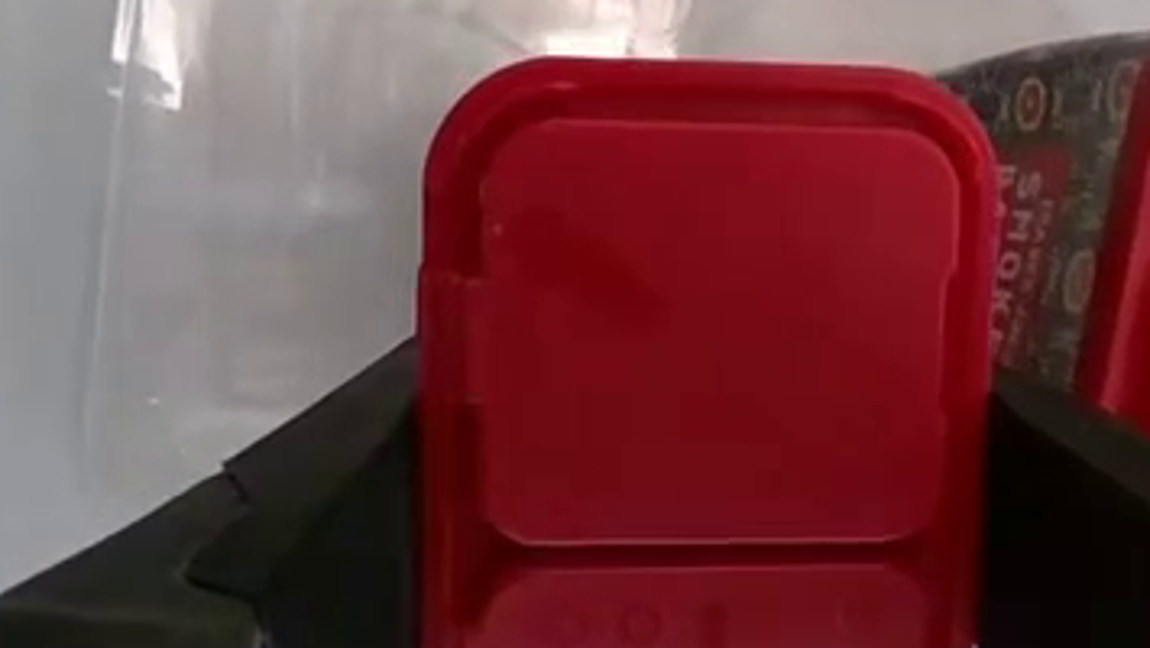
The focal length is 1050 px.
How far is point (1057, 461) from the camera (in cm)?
8.0
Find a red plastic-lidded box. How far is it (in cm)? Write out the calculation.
Pixel: (707, 225)
Edges: (423, 417), (980, 430)
Apparent span = sqrt((980 - 423)^2 + (430 - 417)^2) = 557 px
Actual span ≈ 4.5 cm
Distance = focal length * actual span / apparent span = 1050 * 4.5 / 557 = 8.5 cm
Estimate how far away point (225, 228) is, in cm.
18.2
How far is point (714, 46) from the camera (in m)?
0.195
